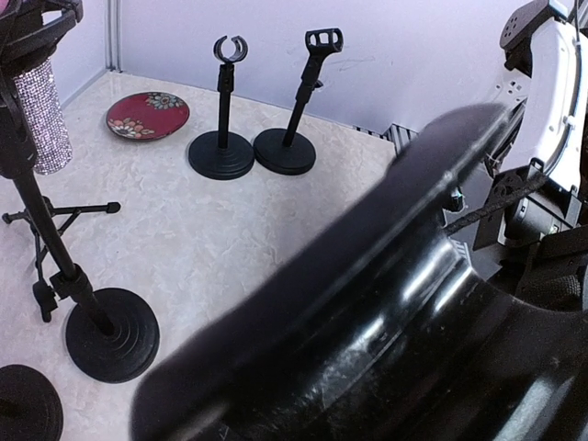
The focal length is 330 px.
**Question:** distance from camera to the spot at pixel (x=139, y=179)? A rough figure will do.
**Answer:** 46 centimeters

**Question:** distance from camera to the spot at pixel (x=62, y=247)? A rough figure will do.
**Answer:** 18 centimeters

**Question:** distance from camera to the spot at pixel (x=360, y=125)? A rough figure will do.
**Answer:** 78 centimeters

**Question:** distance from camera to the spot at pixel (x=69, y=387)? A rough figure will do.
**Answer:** 26 centimeters

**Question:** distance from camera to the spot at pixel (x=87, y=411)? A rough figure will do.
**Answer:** 25 centimeters

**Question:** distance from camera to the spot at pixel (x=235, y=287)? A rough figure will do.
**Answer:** 40 centimeters

